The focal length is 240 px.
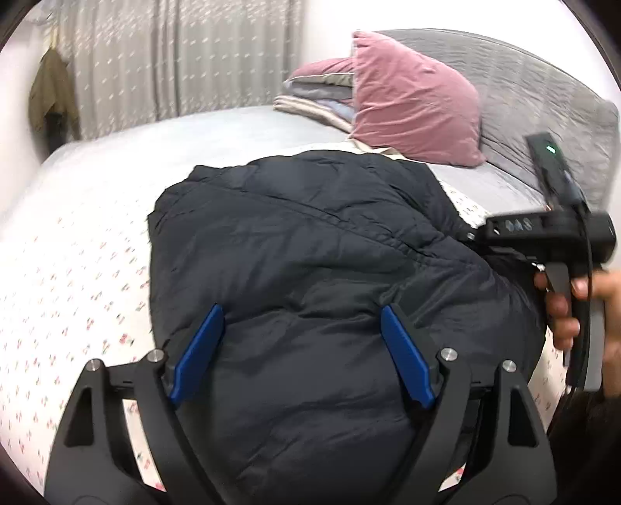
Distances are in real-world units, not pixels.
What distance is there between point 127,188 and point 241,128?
52.5 cm

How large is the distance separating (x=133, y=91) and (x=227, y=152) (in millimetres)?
1816

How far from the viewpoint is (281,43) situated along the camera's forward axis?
170.7 centimetres

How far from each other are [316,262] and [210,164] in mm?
472

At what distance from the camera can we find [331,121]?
0.849 m

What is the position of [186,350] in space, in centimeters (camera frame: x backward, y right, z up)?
(-8.0, -4.5, -4.0)

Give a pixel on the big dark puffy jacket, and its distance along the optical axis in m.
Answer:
[311,280], 0.141 m

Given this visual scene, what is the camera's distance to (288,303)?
0.447 ft

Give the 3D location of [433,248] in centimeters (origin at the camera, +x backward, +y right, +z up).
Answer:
(-15.7, 9.8, 0.0)

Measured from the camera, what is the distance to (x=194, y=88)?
5.392ft

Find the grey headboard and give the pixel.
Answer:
(543,97)

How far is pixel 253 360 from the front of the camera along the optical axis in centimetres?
11.0

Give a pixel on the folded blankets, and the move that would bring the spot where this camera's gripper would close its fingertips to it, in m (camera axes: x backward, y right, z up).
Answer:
(312,105), offset (-0.818, 0.053, 0.684)

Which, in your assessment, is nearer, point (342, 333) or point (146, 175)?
point (342, 333)

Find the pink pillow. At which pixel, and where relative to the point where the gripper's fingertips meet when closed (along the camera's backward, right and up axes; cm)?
(411,101), offset (-40.9, 32.1, 45.8)

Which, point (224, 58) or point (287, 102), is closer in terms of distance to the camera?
point (287, 102)

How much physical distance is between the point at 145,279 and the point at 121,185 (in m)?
0.362

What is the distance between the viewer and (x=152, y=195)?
37.7 centimetres

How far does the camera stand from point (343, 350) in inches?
4.49

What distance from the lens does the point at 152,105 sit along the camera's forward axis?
1.516 metres

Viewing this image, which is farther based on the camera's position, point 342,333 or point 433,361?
point 342,333
